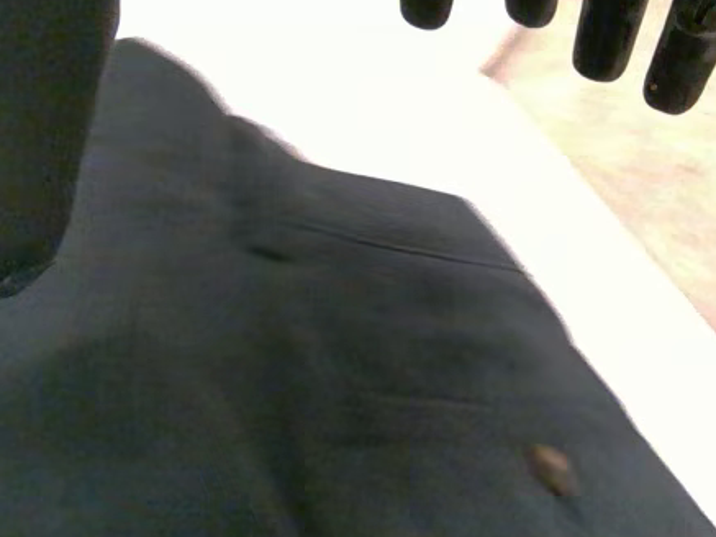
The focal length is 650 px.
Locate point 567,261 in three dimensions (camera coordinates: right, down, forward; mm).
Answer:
(173, -6, 523)

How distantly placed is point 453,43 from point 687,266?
411mm

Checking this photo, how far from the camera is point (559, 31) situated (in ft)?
2.885

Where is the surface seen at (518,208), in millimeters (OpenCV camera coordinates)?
(138, -51, 544)

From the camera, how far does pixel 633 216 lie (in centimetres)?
74.5

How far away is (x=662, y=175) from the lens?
725mm

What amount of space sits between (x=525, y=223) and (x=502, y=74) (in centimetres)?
47.7

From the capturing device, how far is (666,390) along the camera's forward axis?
451 millimetres

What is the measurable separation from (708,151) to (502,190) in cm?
30.2

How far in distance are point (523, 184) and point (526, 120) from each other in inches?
9.41

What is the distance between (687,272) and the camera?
68.2cm

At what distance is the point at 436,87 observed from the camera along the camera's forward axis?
25.99 inches

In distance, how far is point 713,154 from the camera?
2.232ft

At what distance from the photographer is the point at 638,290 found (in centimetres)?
58.0

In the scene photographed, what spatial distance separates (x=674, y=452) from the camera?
1.288ft

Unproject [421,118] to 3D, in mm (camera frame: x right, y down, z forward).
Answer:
(57, -134, 571)
